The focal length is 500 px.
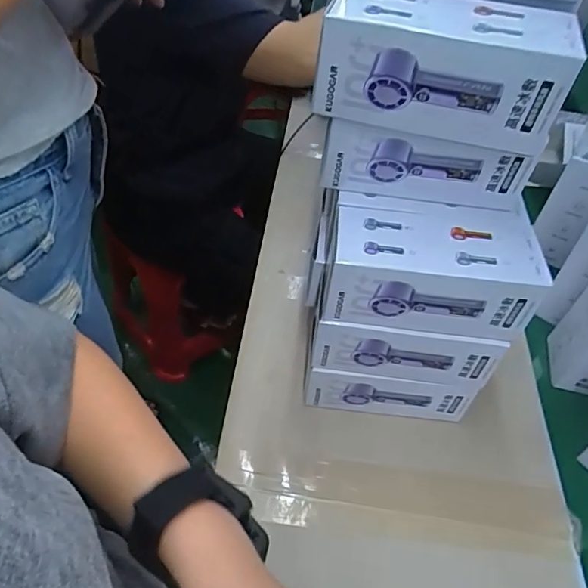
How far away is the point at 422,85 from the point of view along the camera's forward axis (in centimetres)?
34.2

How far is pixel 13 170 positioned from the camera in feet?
1.241

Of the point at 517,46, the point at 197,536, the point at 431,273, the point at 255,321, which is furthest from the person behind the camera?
the point at 255,321

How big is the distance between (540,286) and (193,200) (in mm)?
921

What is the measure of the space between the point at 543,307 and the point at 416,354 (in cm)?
27.6

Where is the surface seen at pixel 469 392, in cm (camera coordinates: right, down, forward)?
(17.0, 9.6, 49.3)

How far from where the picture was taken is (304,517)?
1.523 ft

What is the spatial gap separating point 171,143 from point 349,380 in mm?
800

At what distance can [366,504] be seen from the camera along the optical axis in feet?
1.578

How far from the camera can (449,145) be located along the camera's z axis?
0.386m

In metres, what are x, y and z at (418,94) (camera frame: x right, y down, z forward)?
(0.085, -0.137, 0.346)

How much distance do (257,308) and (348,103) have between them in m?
0.355

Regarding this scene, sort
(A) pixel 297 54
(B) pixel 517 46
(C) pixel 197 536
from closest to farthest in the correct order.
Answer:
(C) pixel 197 536, (B) pixel 517 46, (A) pixel 297 54

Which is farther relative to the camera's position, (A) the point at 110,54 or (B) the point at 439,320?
(A) the point at 110,54

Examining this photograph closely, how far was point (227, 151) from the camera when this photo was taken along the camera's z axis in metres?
1.062

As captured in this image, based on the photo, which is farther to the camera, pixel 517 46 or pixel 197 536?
pixel 517 46

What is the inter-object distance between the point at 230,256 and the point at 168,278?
19.4cm

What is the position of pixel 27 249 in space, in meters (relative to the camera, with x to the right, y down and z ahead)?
(-0.218, -0.037, 0.398)

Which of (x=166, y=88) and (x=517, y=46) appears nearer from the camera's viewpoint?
(x=517, y=46)

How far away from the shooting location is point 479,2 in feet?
1.150

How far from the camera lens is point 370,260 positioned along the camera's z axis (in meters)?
0.389

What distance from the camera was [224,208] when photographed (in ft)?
3.831

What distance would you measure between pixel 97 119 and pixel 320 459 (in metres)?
0.419
